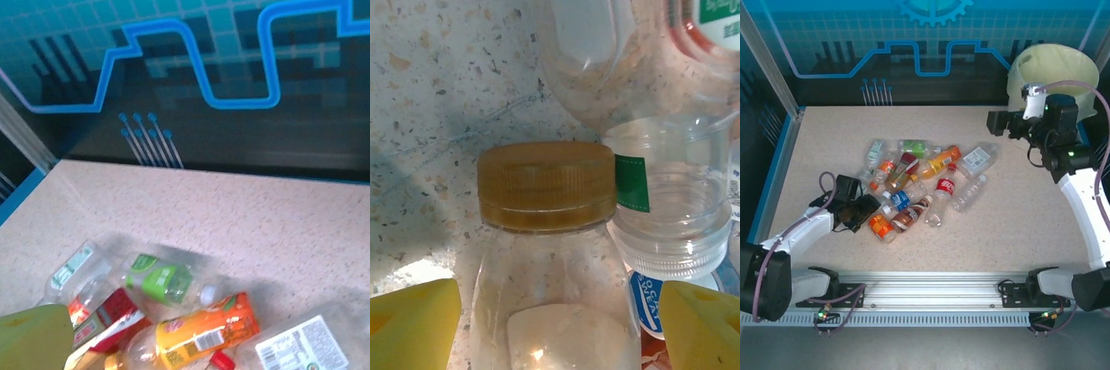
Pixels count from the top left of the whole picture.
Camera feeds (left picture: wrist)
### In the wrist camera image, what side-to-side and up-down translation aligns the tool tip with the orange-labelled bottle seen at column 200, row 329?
left by 38 millimeters, down by 249 millimeters

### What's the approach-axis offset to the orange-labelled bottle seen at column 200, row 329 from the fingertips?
220 millimeters

